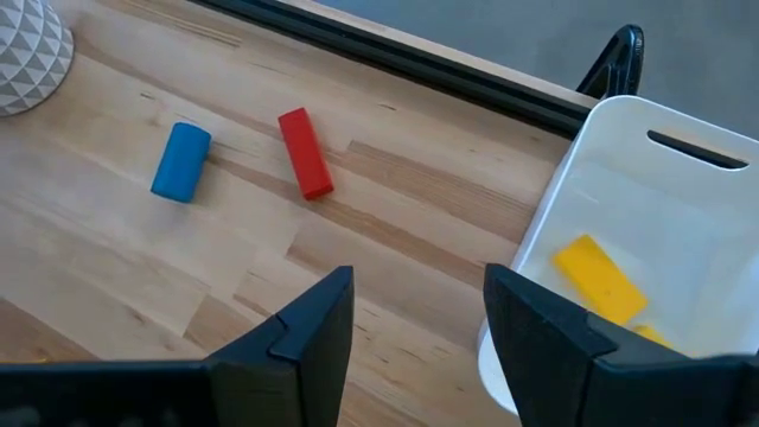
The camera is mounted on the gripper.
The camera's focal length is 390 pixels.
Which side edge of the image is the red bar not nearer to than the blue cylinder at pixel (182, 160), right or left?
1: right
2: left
2
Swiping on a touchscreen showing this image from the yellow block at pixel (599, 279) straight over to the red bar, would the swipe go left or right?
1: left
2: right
1
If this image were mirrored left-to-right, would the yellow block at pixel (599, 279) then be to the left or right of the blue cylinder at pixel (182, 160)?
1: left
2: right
1
